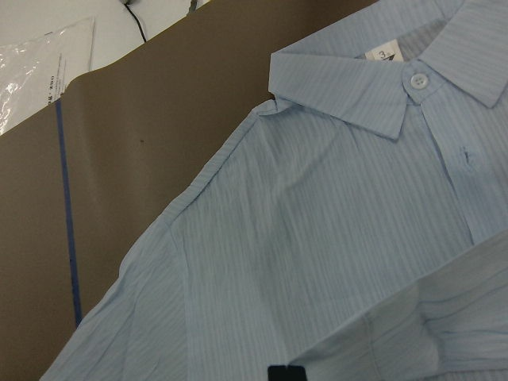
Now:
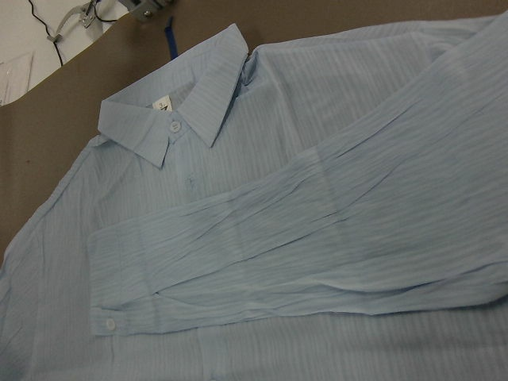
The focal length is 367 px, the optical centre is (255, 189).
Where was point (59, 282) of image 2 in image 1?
[223, 304]
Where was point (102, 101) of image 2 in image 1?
[273, 54]
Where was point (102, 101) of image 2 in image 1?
[273, 55]
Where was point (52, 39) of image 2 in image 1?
[123, 0]
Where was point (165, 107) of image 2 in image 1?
[390, 57]
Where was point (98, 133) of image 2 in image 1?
[271, 98]
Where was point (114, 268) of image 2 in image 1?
[330, 284]
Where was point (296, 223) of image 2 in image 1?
out of view
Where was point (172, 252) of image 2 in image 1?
[444, 259]
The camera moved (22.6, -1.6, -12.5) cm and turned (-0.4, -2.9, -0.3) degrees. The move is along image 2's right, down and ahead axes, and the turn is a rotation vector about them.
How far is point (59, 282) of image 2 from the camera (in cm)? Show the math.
In image 1: (223, 304)
Lens distortion: small
Corrected for the turn = (223, 304) rotated by (0.4, 2.9, 0.3) degrees = (241, 301)
Parallax in x = 241 − 59 = 182 px
Pixels from centre = 241 − 255 = -14 px
Depth = (focal length × move right − pixels from centre × move ahead) ÷ parallax = (367 × 22.6 − (-14) × (-12.5)) ÷ 182 = (8294.2 − 175) ÷ 182 = 8119.2 ÷ 182 = 44.6 cm
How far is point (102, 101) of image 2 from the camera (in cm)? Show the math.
In image 1: (273, 54)
Lens distortion: small
Corrected for the turn = (273, 54) rotated by (0.4, 2.9, 0.3) degrees = (292, 51)
Parallax in x = 292 − 102 = 190 px
Pixels from centre = 292 − 255 = 37 px
Depth = (focal length × move right − pixels from centre × move ahead) ÷ parallax = (367 × 22.6 − 37 × (-12.5)) ÷ 190 = (8294.2 − (-462.5)) ÷ 190 = 8756.7 ÷ 190 = 46.1 cm
